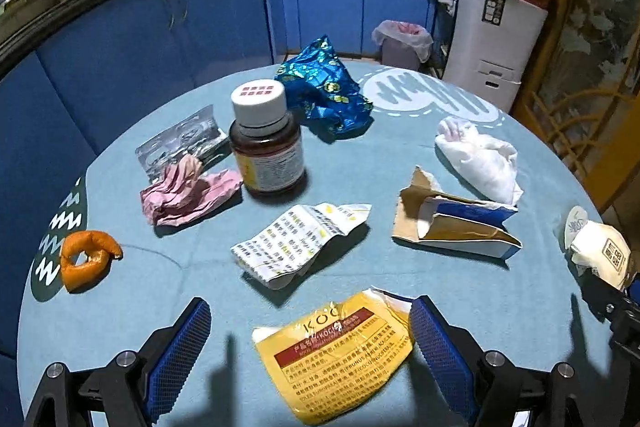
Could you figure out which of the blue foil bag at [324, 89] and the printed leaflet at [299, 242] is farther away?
the blue foil bag

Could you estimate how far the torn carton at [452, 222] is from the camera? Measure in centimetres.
14.7 cm

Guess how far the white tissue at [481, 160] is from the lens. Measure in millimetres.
169 mm

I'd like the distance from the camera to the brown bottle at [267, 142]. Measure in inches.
5.9 in

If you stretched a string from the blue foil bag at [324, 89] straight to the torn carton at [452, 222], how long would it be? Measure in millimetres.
136 mm

